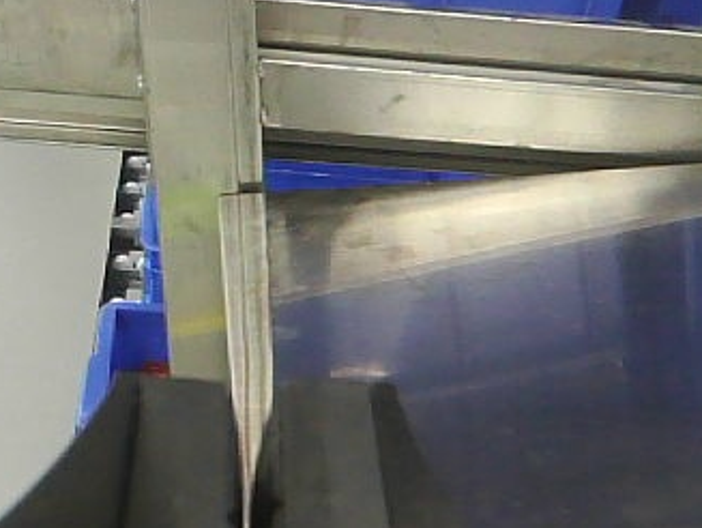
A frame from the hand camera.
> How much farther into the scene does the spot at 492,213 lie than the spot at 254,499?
47.8 cm
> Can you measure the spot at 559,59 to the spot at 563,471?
35.2 cm
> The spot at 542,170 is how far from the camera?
64.6 cm
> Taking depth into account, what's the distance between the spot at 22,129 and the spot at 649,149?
37.2 cm
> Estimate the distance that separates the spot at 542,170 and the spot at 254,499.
56.6 cm
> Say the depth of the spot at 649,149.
64.3 cm
